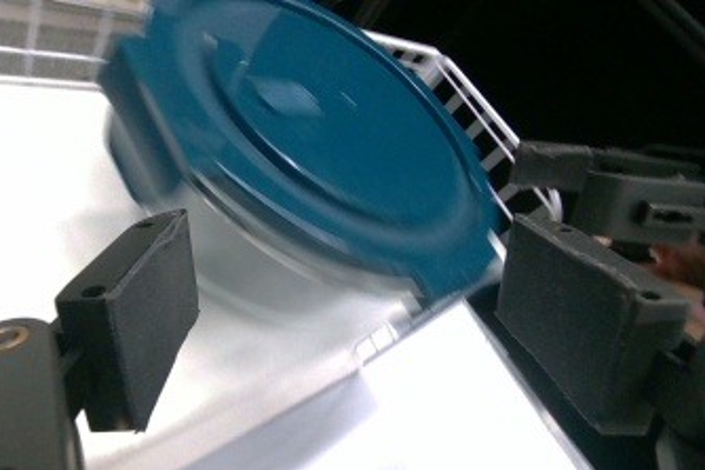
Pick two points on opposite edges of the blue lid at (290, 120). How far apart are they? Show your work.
Real size ≈ 13.5 cm
Edge pixels: (149, 26), (491, 254)
Size in pixels = √((491 - 149)² + (254 - 26)²) = 411 px
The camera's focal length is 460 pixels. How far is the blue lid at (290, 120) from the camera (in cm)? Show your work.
Depth = focal length × real size / size in pixels = 460 × 13.5 / 411 = 15.1 cm
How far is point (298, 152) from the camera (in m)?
0.13
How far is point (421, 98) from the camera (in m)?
0.21
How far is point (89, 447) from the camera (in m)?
0.29
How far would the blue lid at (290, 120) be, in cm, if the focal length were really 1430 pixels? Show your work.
Depth = focal length × real size / size in pixels = 1430 × 13.5 / 411 = 47.0 cm
